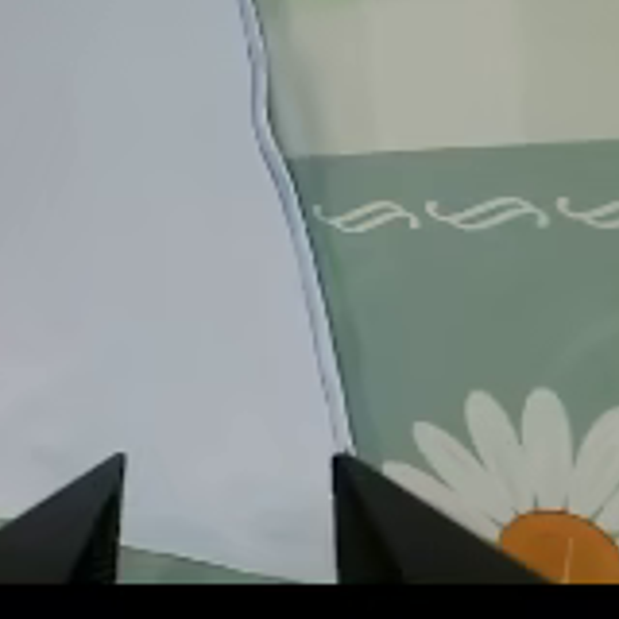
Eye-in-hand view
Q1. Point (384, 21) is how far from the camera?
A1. 257 millimetres

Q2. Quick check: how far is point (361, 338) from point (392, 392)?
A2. 22 millimetres

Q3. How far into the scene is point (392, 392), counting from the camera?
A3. 307 millimetres

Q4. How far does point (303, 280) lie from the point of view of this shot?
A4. 302 millimetres

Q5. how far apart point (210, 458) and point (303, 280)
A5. 93 millimetres

